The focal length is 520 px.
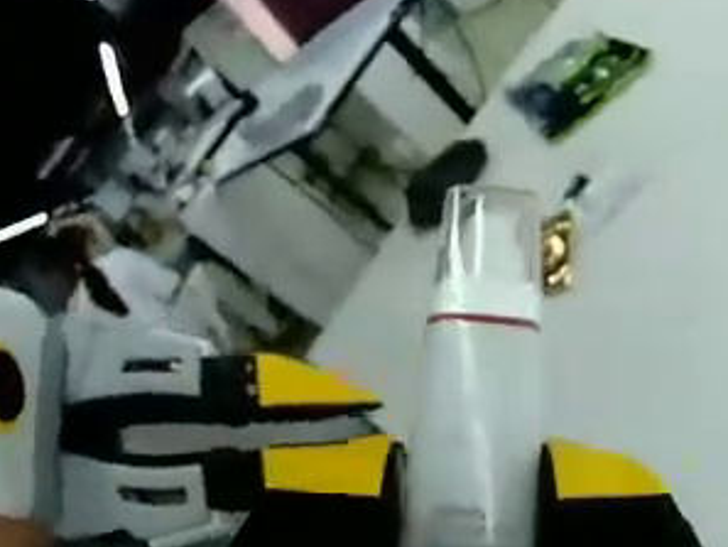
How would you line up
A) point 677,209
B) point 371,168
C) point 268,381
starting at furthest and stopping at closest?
point 371,168 → point 677,209 → point 268,381

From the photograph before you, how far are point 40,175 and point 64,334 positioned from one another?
4.87 meters

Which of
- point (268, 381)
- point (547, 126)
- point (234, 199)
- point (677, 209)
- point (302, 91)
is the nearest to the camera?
point (268, 381)

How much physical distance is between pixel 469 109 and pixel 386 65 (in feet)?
3.77

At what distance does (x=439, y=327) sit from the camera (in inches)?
4.65

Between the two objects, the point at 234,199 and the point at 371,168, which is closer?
the point at 234,199

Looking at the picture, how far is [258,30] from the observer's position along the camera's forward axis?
0.81m

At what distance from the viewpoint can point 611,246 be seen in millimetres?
279

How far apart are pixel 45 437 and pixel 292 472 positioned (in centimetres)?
11.9

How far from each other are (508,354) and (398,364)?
267mm

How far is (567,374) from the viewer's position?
25.3cm

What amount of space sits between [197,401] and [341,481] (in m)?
0.11

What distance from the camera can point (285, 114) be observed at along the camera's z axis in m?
0.57

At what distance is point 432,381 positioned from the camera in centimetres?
11.2

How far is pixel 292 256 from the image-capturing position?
1826mm

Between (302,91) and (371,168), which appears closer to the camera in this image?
(302,91)

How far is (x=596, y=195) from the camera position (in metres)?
0.31

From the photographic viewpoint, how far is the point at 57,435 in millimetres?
164

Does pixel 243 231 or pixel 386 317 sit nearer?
pixel 386 317

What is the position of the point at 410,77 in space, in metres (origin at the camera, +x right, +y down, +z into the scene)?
(0.170, -0.771, 1.939)

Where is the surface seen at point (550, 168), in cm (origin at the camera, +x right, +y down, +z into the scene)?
(14.1, -7.9, 37.1)

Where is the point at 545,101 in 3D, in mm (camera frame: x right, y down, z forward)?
(162, -154, 429)

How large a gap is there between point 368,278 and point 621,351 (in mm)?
283
